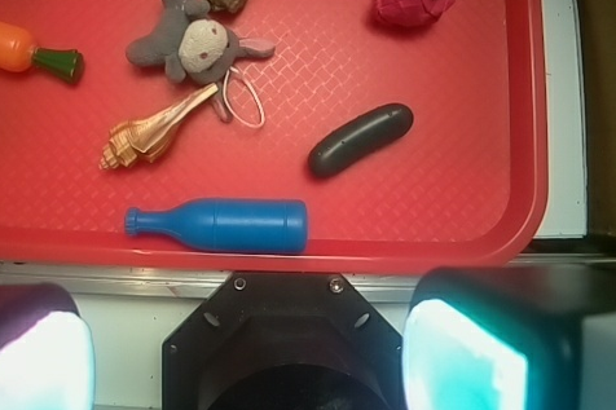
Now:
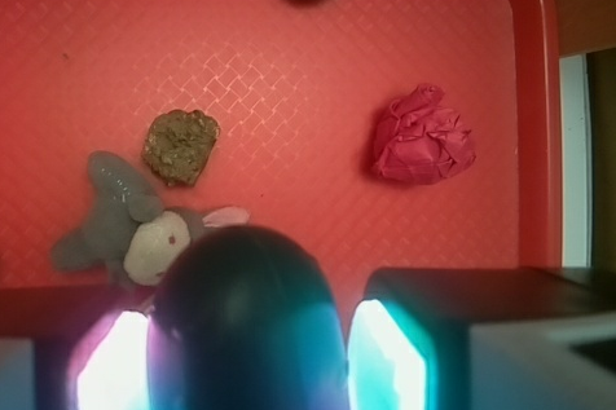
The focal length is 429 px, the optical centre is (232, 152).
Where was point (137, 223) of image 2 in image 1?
[190, 19]
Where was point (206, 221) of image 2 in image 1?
[241, 43]
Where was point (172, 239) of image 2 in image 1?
[214, 30]
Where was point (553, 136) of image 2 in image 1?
[534, 1]
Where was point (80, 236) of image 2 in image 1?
[149, 37]
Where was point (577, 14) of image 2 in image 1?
out of view
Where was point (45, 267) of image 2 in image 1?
[120, 74]
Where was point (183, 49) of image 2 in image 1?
out of view
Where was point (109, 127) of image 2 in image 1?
out of view
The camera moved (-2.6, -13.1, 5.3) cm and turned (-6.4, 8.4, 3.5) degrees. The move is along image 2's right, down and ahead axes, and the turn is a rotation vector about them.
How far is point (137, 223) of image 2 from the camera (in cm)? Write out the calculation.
Same point in image 1: (190, 19)
Lens distortion: small
With the camera's turn undone = (190, 19) rotated by (6.4, -8.4, -3.5) degrees = (112, -35)
Shift in y = -35 - 223 = -258 px
Pixels from centre = -35 - 152 = -187 px
Depth = (focal length · move down - pixels from centre · move ahead) / shift = (429 · (-13.1) - (-187) · 5.3) / (-258) = (-5619.9 - (-991.1)) / (-258) = -4628.8 / (-258) = 17.9 cm
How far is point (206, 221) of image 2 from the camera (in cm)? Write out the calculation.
Same point in image 1: (241, 43)
Lens distortion: small
With the camera's turn undone = (241, 43) rotated by (6.4, -8.4, -3.5) degrees = (168, -9)
Shift in y = -9 - 221 = -230 px
Pixels from centre = -9 - 152 = -161 px
Depth = (focal length · move down - pixels from centre · move ahead) / shift = (429 · (-13.1) - (-161) · 5.3) / (-230) = (-5619.9 - (-853.3)) / (-230) = -4766.6 / (-230) = 20.7 cm
